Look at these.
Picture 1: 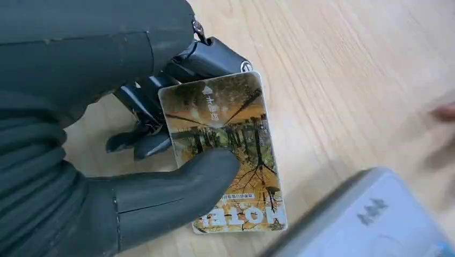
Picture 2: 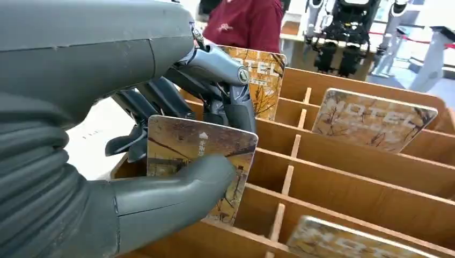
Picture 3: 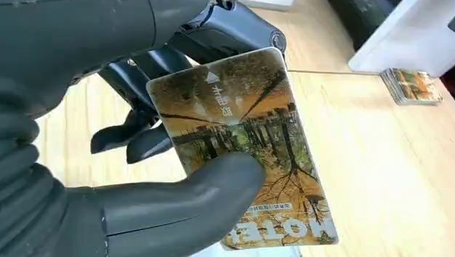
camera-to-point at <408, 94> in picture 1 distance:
18 centimeters
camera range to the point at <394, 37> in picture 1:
21 centimeters
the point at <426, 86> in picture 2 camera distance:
251 centimeters
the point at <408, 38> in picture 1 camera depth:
21 centimeters
